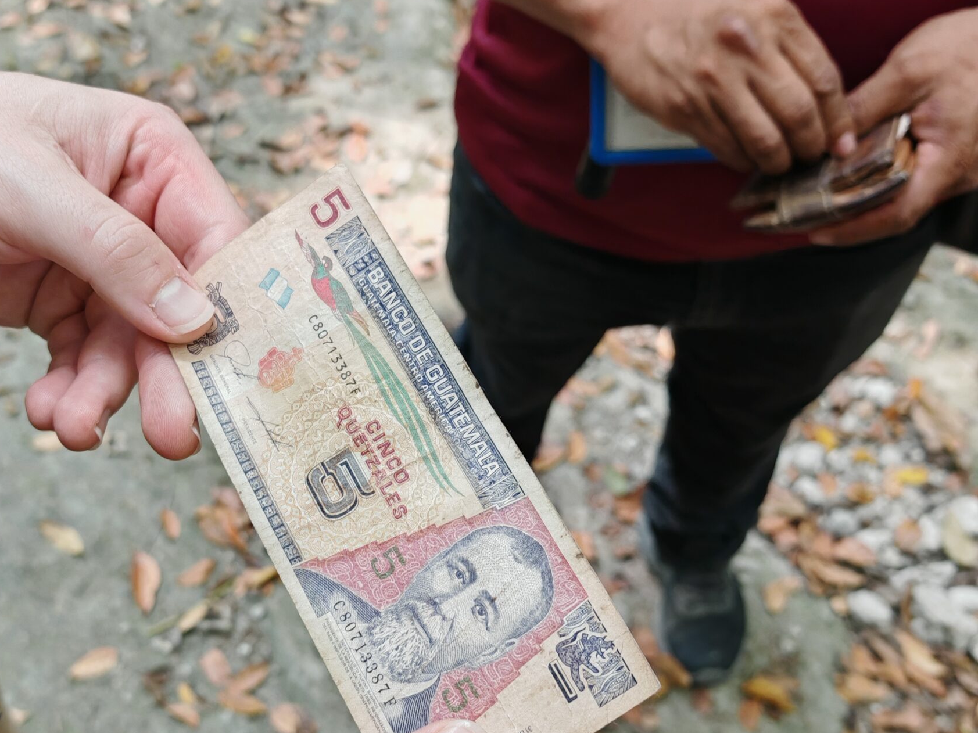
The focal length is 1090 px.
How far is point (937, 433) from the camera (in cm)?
164.2
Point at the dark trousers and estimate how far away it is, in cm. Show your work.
Position in the image: (715, 342)
Opposite edges: (461, 302), (831, 377)
Span in pixels = sqrt((831 - 461)^2 + (377 - 302)^2) = 378 px
Physical span: about 35.8 cm
Distance = focal length * physical span / span in pixels = 1090 * 35.8 / 378 = 103.2 cm
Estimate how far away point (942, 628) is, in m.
1.446
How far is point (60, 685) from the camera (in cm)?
138.1
